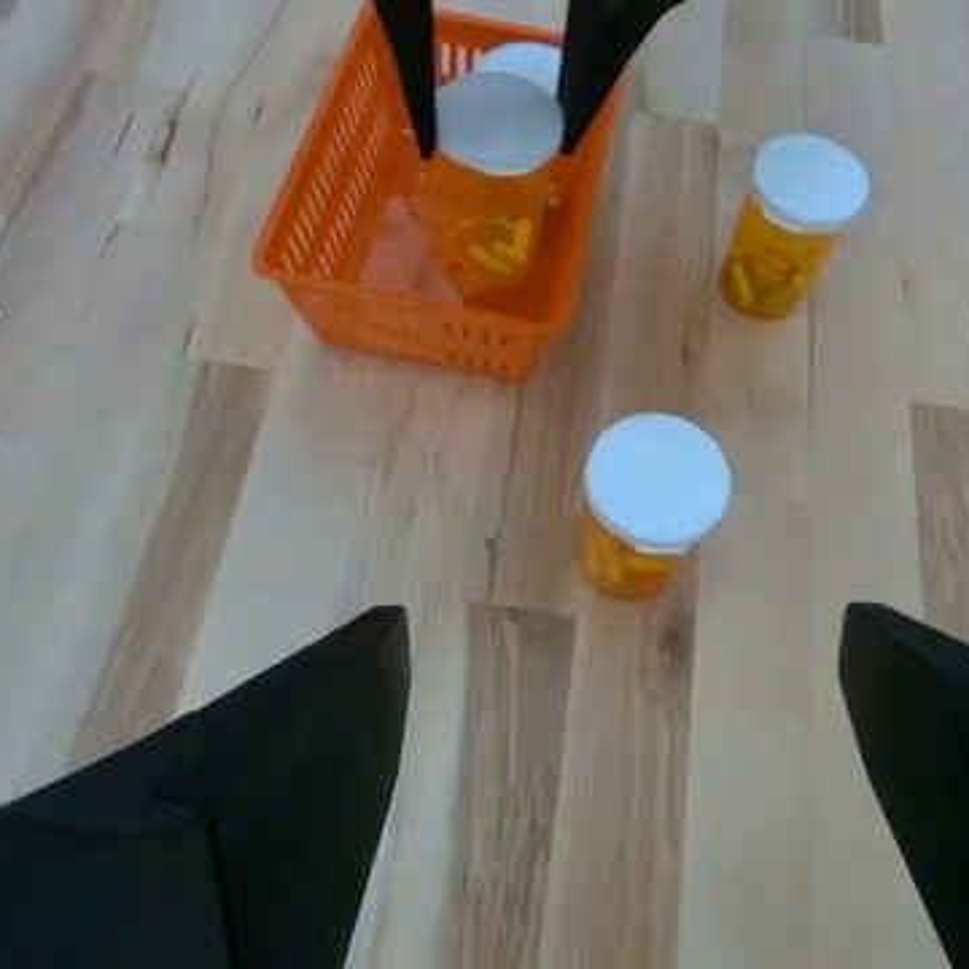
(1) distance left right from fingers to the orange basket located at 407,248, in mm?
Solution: left by 76
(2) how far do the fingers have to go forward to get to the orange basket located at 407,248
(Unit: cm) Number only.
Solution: 29.8
